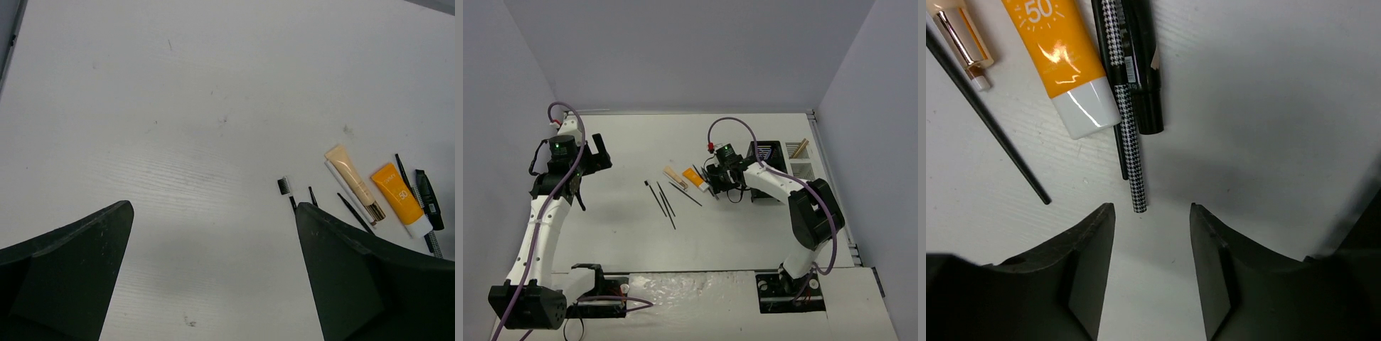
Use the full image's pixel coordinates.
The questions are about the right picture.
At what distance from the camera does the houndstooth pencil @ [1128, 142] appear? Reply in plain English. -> It's roughly 16.8 centimetres from the lens.
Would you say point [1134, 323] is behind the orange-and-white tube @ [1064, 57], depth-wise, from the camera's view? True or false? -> true
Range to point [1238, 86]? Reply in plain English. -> 16.1 centimetres.
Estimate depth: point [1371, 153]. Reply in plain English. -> Roughly 16.8 centimetres.
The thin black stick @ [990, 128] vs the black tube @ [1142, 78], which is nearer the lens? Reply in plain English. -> The black tube is nearer.
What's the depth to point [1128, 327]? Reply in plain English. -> Estimated at 23.3 centimetres.
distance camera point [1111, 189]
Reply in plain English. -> Estimated at 18.9 centimetres.
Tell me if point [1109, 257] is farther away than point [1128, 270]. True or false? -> false
